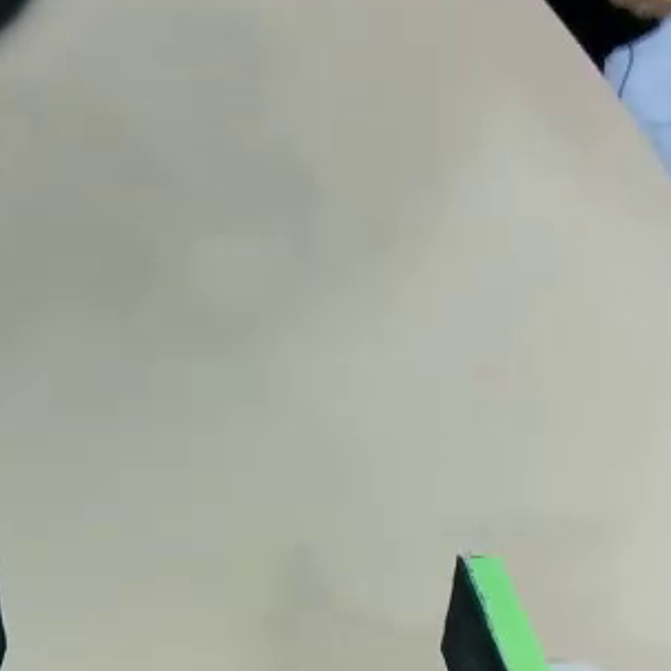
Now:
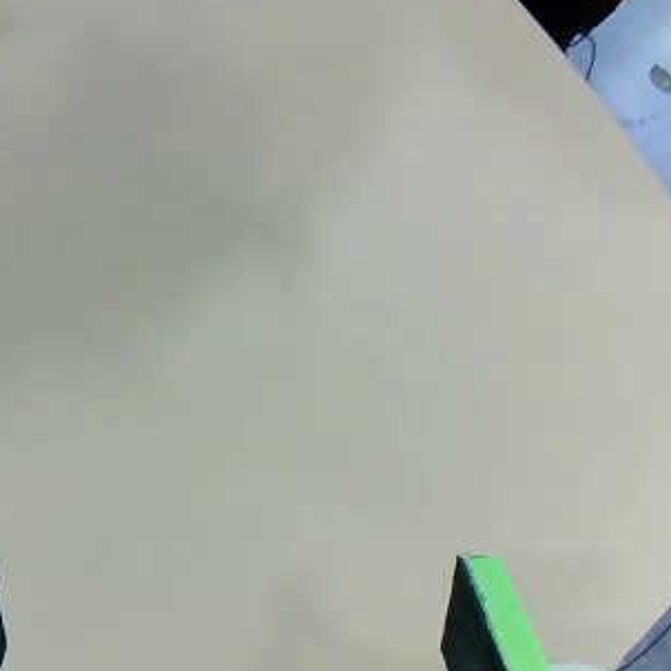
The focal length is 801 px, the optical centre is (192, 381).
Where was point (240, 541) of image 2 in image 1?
[299, 619]
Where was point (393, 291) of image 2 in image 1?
[454, 365]
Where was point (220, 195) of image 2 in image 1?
[285, 265]
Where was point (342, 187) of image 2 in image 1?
[406, 256]
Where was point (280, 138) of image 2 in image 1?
[345, 203]
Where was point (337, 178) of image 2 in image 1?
[402, 246]
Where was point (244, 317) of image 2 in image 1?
[308, 394]
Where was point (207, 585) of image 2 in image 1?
[266, 661]
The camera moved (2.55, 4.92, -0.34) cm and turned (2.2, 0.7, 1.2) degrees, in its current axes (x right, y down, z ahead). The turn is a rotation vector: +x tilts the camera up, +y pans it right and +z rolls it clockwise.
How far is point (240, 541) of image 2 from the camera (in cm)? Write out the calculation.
Match in image 1: (299, 619)
Lens distortion: too large to triangulate
Depth by eye ≈ 35.1 cm
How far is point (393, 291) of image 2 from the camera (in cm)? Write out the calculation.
Match in image 1: (454, 365)
Lens distortion: too large to triangulate
Depth by eye ≈ 38.8 cm
